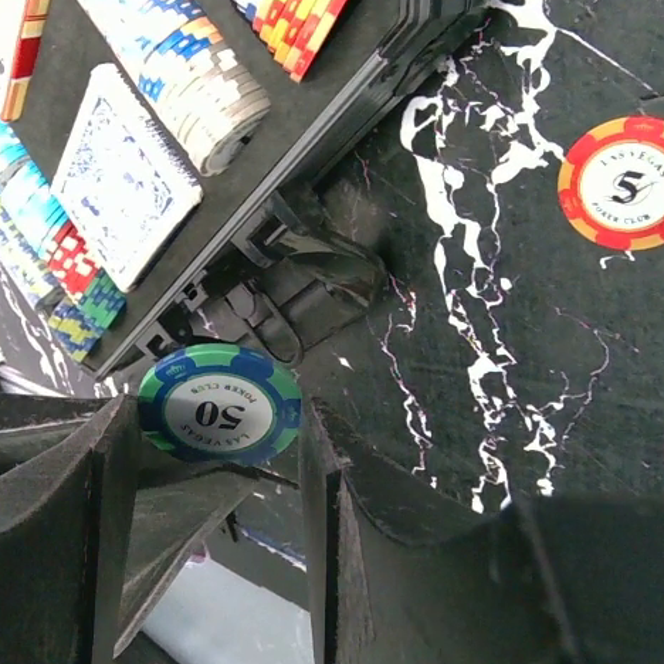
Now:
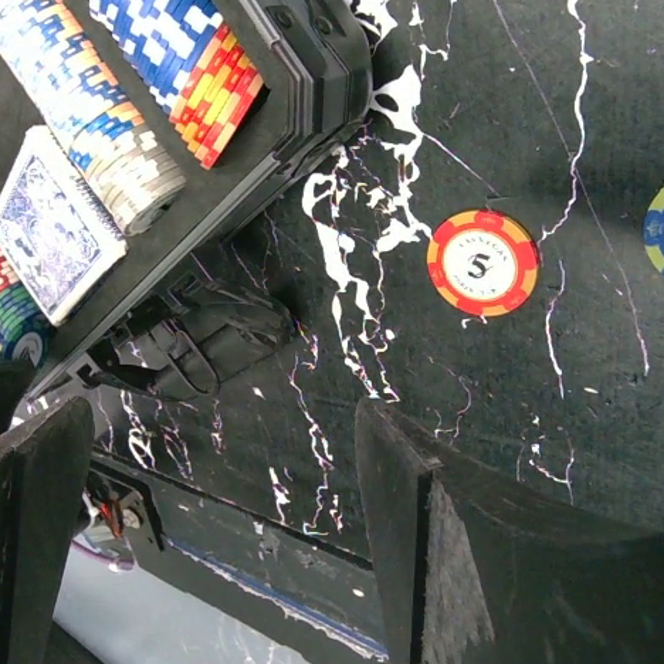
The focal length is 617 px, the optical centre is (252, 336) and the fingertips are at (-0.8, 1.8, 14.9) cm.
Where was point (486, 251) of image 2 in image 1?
[638, 167]
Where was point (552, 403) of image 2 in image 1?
out of view
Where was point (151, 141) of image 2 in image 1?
[230, 60]
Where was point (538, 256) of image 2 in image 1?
out of view
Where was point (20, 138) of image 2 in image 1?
[85, 80]
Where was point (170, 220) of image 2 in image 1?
[252, 155]
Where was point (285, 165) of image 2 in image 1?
[393, 66]
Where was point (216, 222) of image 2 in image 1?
[306, 149]
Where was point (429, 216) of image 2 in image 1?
[561, 132]
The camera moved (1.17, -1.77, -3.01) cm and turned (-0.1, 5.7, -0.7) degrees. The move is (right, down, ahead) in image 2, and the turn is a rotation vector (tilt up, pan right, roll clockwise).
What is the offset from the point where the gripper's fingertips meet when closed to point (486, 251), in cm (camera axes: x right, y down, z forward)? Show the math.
Same point in image 1: (638, 167)
Lens distortion: small
Corrected for the turn = (638, 167) rotated by (0.1, -5.7, 0.7) degrees = (559, 179)
Parallax in x = 559 - 486 = 73 px
Pixels from centre = 559 - 252 = 307 px
Depth = (focal length * move right - pixels from centre * move ahead) / parallax = (617 * 1.17 - 307 * (-3.01)) / 73 = (721.89 - (-924.07)) / 73 = 1645.96 / 73 = 22.5 cm
Right of the camera = (x - centre x) * depth / focal length = (486 - 252) * 22.5 / 617 = 8.5 cm
Down from the camera = (y - centre y) * depth / focal length = (251 - 336) * 22.5 / 617 = -3.1 cm
From the fingertips = (right, down, depth) - fingertips = (8.5, -3.1, 22.5) - (-0.8, 1.8, 14.9) = (9.3, -4.9, 7.6) cm
Between the fingers? no
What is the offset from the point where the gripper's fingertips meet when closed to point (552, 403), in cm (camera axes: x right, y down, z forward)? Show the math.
Same point in image 1: out of view, so can't triangulate
Estimated depth: about 23.0 cm
Right of the camera = (x - centre x) * depth / focal length = (552 - 252) * 23.0 / 617 = 11.2 cm
Down from the camera = (y - centre y) * depth / focal length = (403 - 336) * 23.0 / 617 = 2.5 cm
From the fingertips = (right, down, depth) - fingertips = (11.2, 2.5, 23.0) - (-0.8, 1.8, 14.9) = (12.0, 0.7, 8.1) cm
Between the fingers? no
